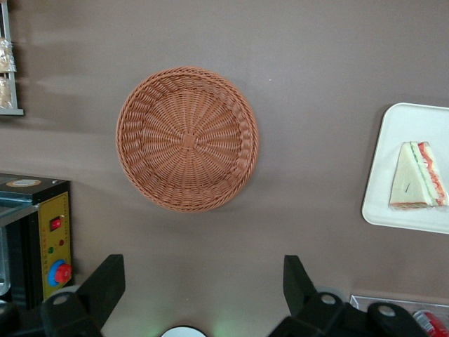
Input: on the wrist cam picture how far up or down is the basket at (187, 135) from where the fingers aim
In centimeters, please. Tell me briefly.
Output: About 6.0 centimeters up.
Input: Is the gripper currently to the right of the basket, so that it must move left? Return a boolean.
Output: True
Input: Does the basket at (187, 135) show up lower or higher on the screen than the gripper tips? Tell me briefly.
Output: In the frame, the basket at (187, 135) appears higher than the gripper tips.
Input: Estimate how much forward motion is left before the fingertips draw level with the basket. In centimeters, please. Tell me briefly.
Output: Estimated 43.9 centimeters.
